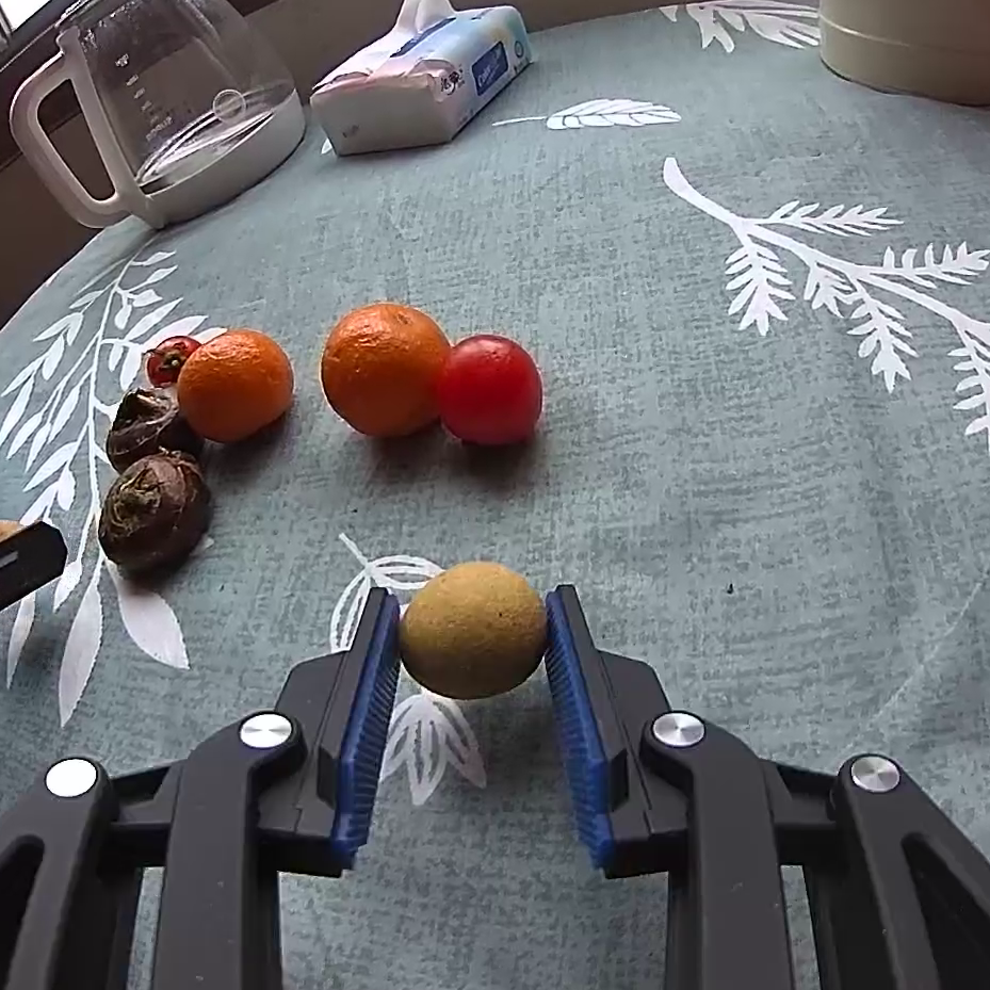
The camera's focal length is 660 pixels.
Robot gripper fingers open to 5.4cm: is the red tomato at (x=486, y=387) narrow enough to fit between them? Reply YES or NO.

YES

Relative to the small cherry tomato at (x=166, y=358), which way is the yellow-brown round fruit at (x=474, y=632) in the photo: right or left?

right

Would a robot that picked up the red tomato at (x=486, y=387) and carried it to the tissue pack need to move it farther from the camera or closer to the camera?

farther

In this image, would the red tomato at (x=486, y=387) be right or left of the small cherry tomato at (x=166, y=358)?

right

